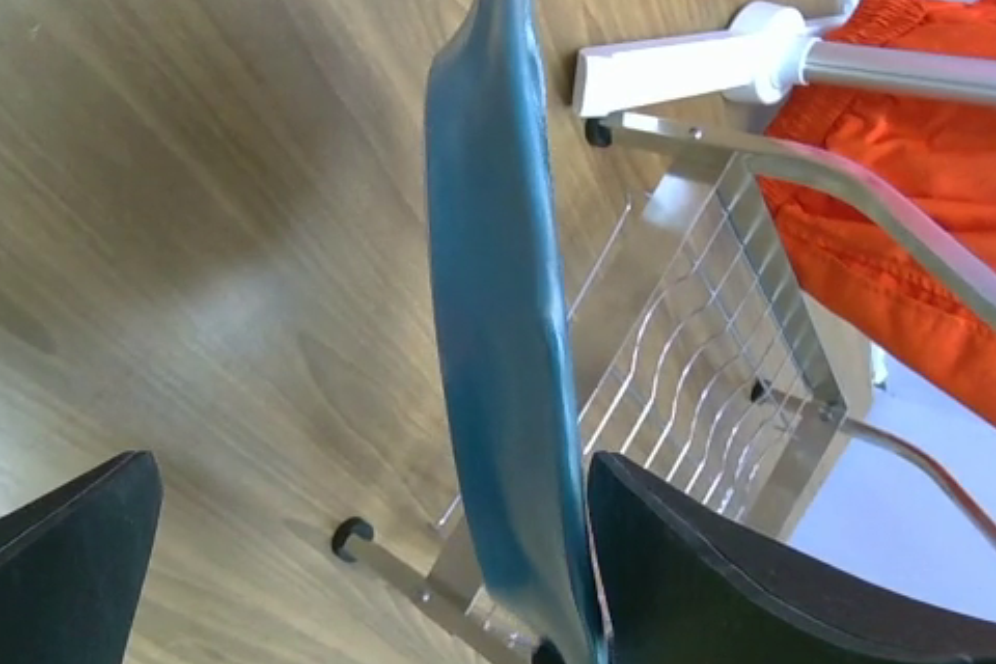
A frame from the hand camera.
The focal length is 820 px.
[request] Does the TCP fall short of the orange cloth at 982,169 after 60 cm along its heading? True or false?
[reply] False.
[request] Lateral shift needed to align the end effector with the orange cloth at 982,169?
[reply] 32.0 cm right.
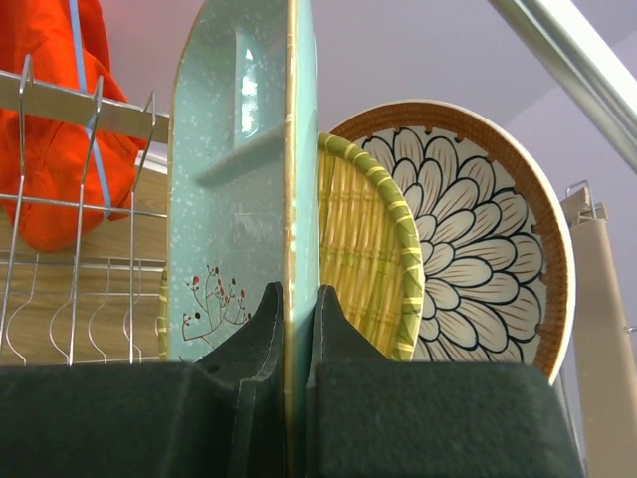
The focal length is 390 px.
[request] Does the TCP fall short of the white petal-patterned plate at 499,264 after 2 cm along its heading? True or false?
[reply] True.
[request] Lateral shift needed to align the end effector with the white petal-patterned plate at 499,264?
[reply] 9.4 cm right.
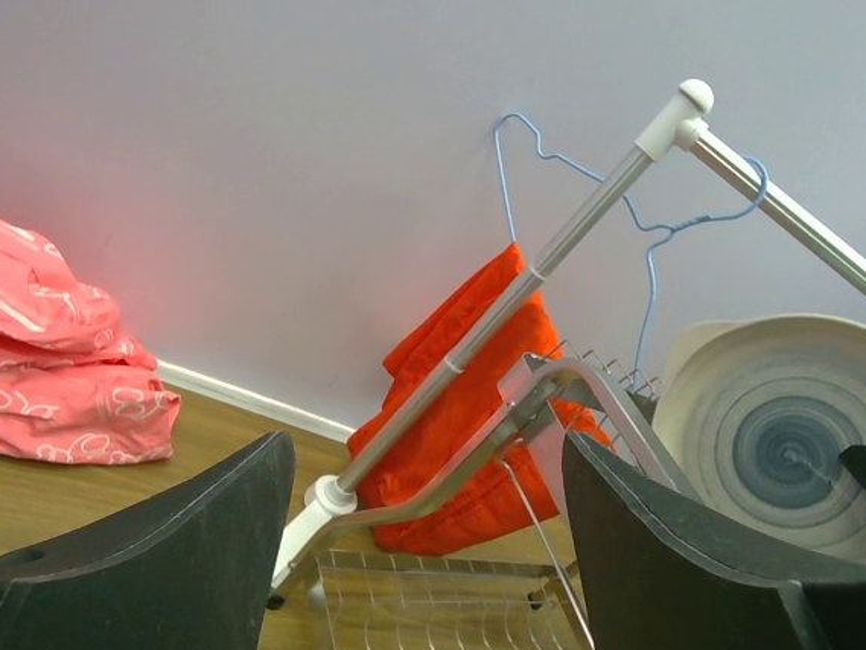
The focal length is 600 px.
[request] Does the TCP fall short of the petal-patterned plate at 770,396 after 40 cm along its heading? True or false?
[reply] False.
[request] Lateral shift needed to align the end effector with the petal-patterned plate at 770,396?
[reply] 22.0 cm right.
